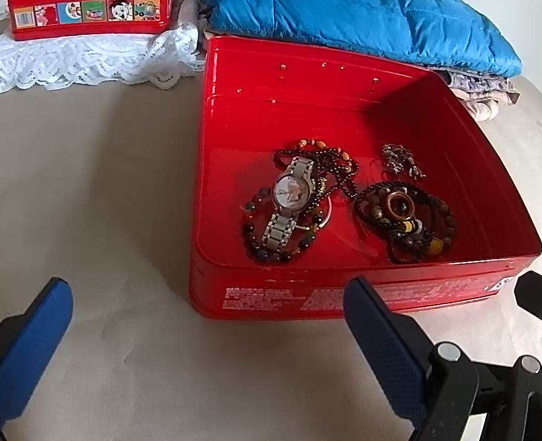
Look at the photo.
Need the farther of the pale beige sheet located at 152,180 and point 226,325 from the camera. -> the pale beige sheet located at 152,180
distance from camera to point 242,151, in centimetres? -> approximately 28.3 cm
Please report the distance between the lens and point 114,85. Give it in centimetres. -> approximately 30.9 cm
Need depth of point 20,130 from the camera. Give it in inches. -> approximately 9.8 in
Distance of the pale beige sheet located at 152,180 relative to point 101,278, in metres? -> approximately 0.087 m
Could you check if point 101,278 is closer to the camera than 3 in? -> no
